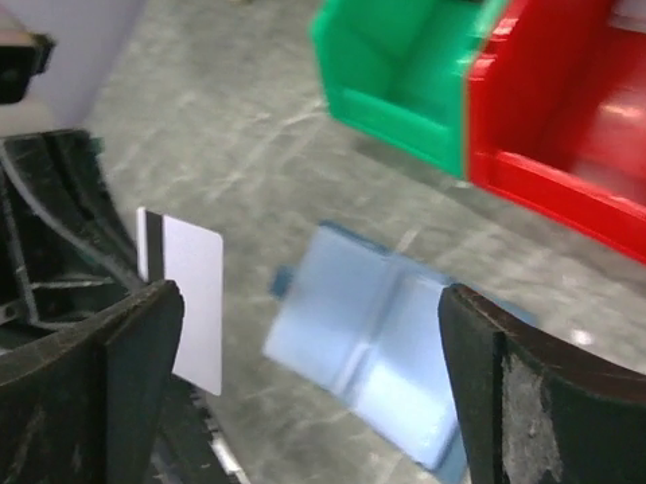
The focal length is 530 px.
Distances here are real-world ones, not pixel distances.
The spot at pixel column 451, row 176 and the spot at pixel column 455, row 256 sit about 2 in from each other.
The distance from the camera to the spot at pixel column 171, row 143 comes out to 21 in.
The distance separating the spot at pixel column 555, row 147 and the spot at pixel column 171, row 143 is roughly 15 in.
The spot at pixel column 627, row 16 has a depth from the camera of 11 in.
